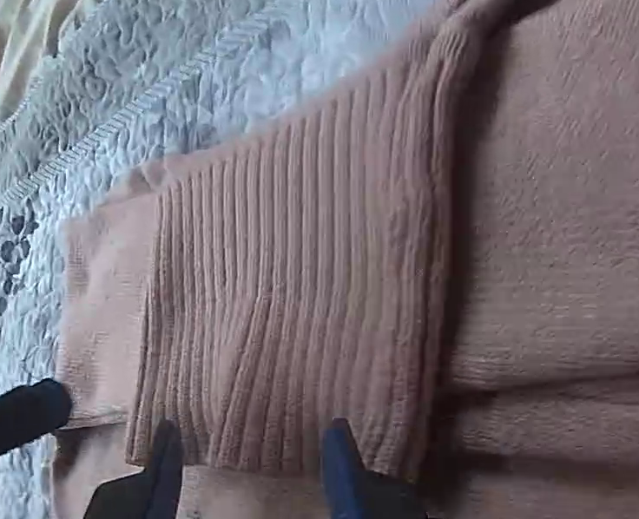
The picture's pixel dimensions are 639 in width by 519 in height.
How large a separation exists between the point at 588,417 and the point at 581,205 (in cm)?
5.5

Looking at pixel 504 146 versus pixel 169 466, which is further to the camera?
pixel 504 146

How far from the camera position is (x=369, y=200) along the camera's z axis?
179mm

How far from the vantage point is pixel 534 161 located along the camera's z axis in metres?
0.145

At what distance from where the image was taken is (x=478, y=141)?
15.6cm

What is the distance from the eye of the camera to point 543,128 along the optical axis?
0.144 meters

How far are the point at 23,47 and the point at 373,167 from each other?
62.8 cm

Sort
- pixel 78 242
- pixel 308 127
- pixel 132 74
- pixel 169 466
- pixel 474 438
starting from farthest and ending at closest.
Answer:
1. pixel 132 74
2. pixel 78 242
3. pixel 308 127
4. pixel 474 438
5. pixel 169 466

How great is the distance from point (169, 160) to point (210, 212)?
0.095 metres

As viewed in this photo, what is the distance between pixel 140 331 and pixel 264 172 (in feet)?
0.366

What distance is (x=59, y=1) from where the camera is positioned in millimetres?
516

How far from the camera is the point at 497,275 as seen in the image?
0.147 meters

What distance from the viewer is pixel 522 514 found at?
124 mm

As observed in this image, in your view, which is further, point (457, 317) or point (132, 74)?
point (132, 74)

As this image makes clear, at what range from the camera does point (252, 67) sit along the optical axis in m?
0.299

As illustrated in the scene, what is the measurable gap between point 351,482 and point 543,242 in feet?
0.274

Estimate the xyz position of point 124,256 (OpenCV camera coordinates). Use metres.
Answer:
(-0.116, -0.003, 0.304)

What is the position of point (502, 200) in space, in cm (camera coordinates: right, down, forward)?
(5.4, -1.8, 15.1)

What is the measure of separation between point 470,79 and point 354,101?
0.048 meters

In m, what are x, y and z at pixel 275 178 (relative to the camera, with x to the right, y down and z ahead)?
(-0.018, -0.033, 0.217)

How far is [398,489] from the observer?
97 mm

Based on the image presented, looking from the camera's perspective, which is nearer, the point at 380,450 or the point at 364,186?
the point at 380,450

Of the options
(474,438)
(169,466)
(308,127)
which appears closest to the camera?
(169,466)
